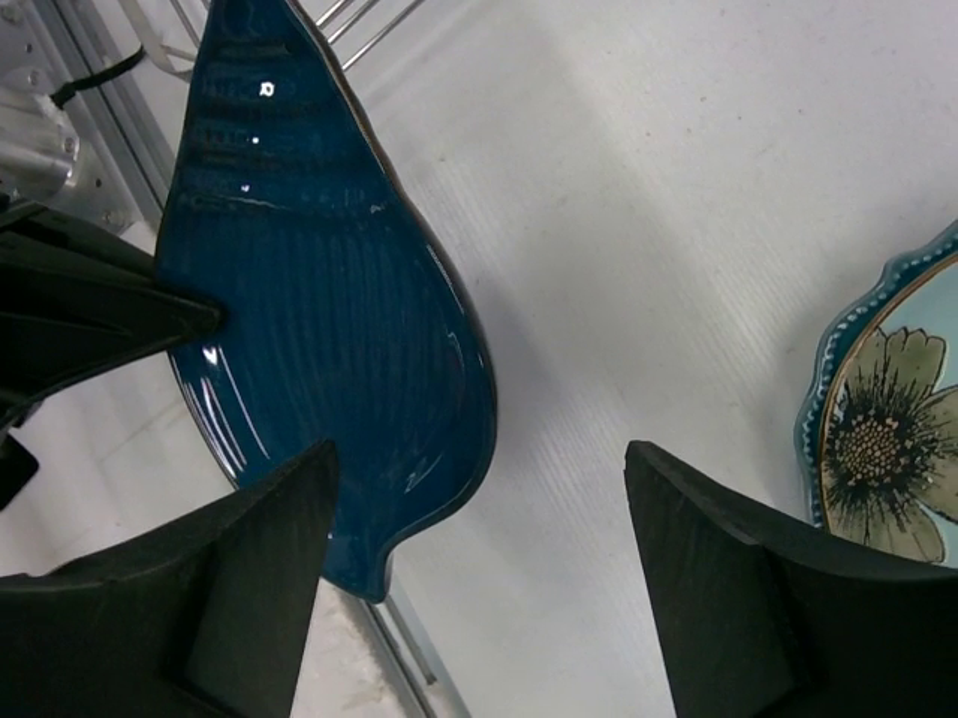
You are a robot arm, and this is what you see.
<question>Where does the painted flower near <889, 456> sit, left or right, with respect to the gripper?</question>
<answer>right</answer>
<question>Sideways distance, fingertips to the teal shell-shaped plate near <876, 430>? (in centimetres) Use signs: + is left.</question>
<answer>-16.1</answer>
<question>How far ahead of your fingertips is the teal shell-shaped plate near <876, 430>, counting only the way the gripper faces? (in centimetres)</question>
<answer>5.5</answer>
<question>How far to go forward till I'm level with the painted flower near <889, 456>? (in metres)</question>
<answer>0.047</answer>
